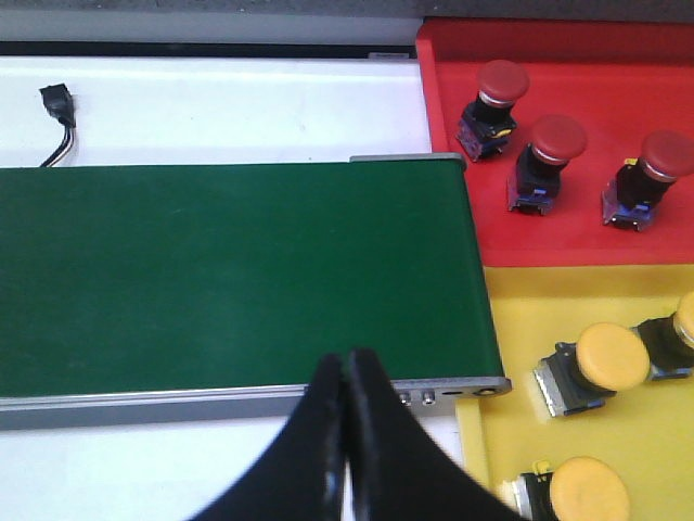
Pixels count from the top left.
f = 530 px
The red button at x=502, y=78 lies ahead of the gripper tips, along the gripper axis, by 311 millimetres.
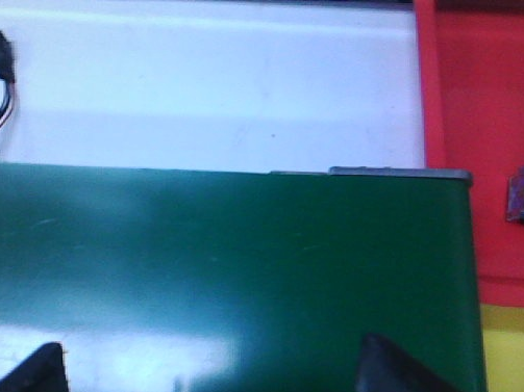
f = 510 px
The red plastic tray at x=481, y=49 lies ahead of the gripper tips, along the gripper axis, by 310 millimetres.
